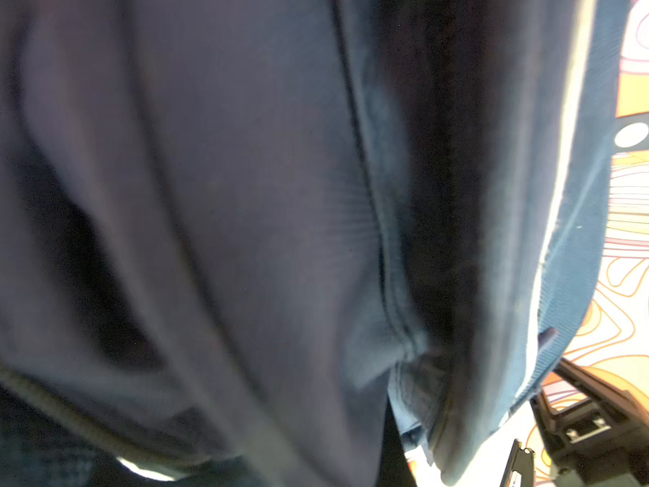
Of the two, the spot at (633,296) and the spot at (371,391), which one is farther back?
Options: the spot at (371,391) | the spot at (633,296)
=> the spot at (633,296)
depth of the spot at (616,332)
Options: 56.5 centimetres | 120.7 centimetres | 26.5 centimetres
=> 56.5 centimetres
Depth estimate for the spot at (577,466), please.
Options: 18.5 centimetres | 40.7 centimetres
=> 18.5 centimetres
